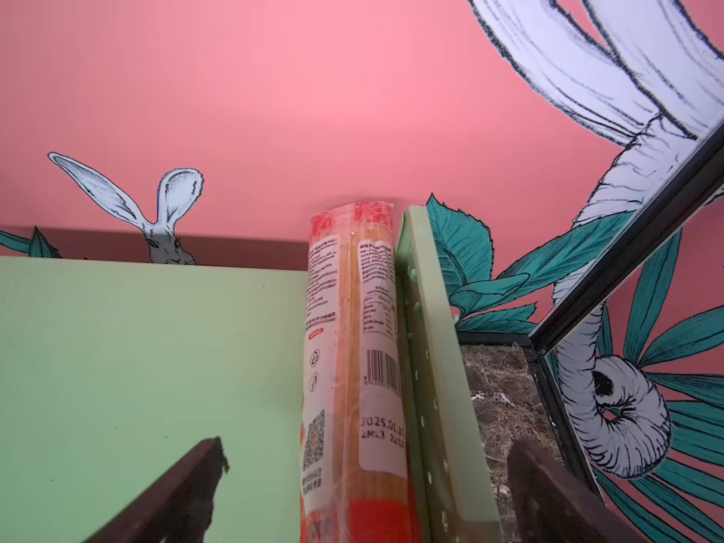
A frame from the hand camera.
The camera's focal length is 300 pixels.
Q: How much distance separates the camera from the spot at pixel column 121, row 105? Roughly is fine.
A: 0.32 m
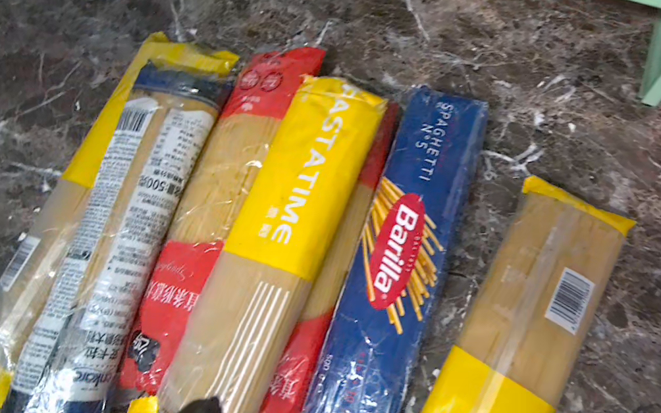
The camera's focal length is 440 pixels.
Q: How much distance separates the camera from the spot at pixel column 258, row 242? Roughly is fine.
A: 0.33 m
